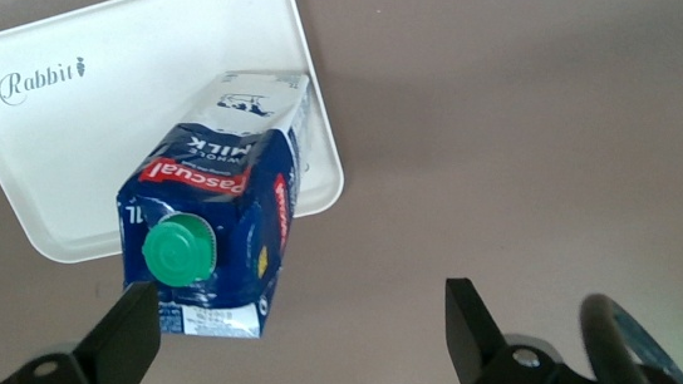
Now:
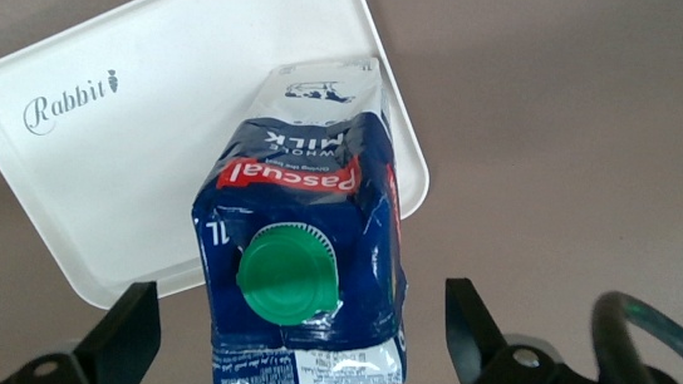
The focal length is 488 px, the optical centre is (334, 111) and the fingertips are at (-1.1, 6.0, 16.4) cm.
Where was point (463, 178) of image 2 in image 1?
[374, 184]
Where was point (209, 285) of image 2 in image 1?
[124, 252]
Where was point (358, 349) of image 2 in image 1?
[225, 309]
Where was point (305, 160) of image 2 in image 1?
[215, 164]
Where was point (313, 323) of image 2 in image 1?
[194, 286]
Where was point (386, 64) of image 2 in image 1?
[314, 81]
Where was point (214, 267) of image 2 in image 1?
[129, 239]
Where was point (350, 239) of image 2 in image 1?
[226, 230]
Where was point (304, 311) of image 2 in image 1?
[186, 278]
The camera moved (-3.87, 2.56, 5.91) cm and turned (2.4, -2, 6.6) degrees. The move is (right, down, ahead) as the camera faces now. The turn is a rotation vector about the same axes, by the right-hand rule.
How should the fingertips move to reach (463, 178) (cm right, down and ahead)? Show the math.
Same point in image 1: (374, 184)
Lens distortion: small
Without the rotation = (374, 184) rotated by (-2.4, 2, -6.6) degrees = (401, 199)
Disparity in x = 401 - 463 = -62 px
Pixels from centre = 401 - 334 = 67 px
Depth = (focal length * move right - pixels from centre * move ahead) / disparity = (488 * (-3.87) - 67 * 5.91) / (-62) = (-1888.56 - 395.97) / (-62) = -2284.53 / (-62) = 36.8 cm
Right of the camera = (x - centre x) * depth / focal length = (463 - 334) * 36.8 / 488 = 9.7 cm
Down from the camera = (y - centre y) * depth / focal length = (178 - 111) * 36.8 / 488 = 5.1 cm
From the fingertips = (right, down, depth) - fingertips = (9.7, 5.1, 36.8) - (-1.1, 6.0, 16.4) = (10.8, -0.9, 20.4) cm
Is that point where the fingertips would close? no
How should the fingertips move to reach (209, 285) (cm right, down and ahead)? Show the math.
Same point in image 1: (124, 252)
Lens distortion: small
Without the rotation = (124, 252) rotated by (-2.4, 2, -6.6) degrees = (160, 295)
Disparity in x = 160 - 209 = -49 px
Pixels from centre = 160 - 334 = -174 px
Depth = (focal length * move right - pixels from centre * move ahead) / disparity = (488 * (-3.87) - (-174) * 5.91) / (-49) = (-1888.56 - (-1028.34)) / (-49) = -860.22 / (-49) = 17.6 cm
Right of the camera = (x - centre x) * depth / focal length = (209 - 334) * 17.6 / 488 = -4.5 cm
Down from the camera = (y - centre y) * depth / focal length = (285 - 111) * 17.6 / 488 = 6.3 cm
From the fingertips = (right, down, depth) - fingertips = (-4.5, 6.3, 17.6) - (-1.1, 6.0, 16.4) = (-3.4, 0.3, 1.2) cm
Is that point where the fingertips would close? maybe
